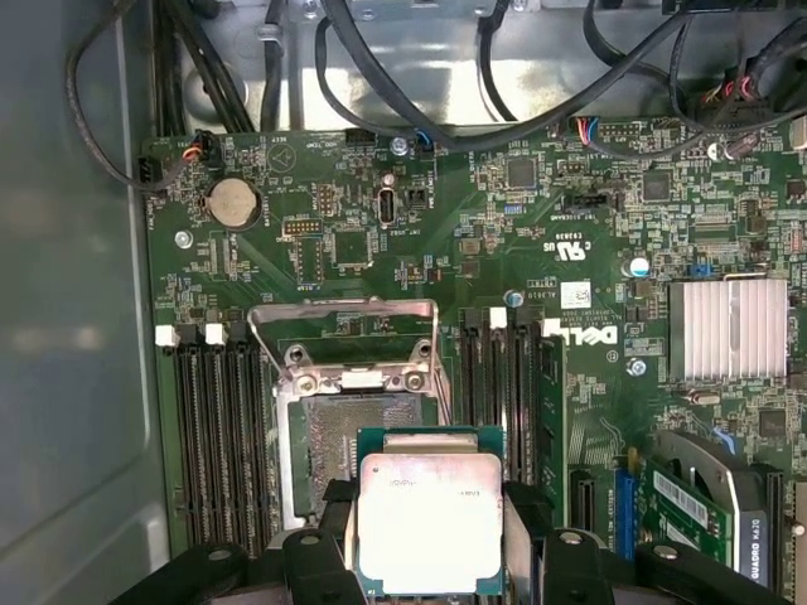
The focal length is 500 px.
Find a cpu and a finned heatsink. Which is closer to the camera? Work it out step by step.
Cpu: at (429, 523), depth ≈ 14.4 cm
Finned heatsink: at (728, 330), depth ≈ 21.2 cm
Comparison: 14.4 < 21.2
Answer: cpu
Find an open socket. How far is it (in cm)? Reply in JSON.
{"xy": [330, 435], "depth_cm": 21.9}
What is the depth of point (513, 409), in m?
0.22
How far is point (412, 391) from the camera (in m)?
0.22
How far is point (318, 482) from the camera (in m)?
0.22
